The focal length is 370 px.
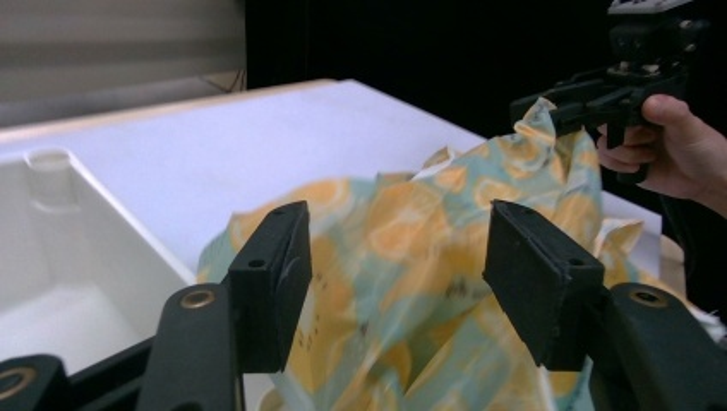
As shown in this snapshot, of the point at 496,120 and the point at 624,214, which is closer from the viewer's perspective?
the point at 624,214

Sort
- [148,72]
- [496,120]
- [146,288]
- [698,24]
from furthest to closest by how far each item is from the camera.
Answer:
[148,72] → [496,120] → [698,24] → [146,288]

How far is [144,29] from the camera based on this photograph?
1.38m

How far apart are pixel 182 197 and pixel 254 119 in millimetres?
179

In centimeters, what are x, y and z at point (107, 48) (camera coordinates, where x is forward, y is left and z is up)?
(130.0, 90.0, 55.2)

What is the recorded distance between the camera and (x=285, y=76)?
1.49 m

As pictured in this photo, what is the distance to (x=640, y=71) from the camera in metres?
0.31

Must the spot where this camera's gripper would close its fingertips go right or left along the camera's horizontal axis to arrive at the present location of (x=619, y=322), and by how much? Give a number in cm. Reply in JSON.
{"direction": "right", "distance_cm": 2.9}

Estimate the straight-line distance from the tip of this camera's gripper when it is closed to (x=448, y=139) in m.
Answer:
0.45

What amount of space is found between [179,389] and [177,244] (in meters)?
0.24

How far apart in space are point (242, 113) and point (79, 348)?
323 mm

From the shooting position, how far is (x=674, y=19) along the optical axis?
11.26 inches

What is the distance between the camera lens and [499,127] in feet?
4.08

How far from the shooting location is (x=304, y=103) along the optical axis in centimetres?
52.7

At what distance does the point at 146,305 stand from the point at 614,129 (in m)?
0.35

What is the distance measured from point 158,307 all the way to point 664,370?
0.582ft

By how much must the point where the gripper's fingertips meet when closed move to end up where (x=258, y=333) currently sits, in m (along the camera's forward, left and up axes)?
(-0.044, 0.030, -0.017)

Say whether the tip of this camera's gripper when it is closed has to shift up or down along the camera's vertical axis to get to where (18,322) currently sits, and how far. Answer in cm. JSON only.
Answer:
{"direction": "down", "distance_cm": 5.5}

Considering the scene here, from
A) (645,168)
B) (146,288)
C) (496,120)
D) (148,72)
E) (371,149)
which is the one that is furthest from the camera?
(148,72)

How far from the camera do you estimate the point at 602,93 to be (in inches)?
13.07

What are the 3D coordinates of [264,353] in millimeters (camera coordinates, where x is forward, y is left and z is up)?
(69, 18, -28)

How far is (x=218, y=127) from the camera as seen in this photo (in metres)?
0.41

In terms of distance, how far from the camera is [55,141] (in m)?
0.33

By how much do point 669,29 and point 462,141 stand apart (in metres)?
0.27

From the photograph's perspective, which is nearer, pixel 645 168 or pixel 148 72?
pixel 645 168

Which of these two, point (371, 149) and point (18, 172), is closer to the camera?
point (18, 172)

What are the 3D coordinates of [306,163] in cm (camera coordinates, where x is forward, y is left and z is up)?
(39.1, 5.9, 4.3)
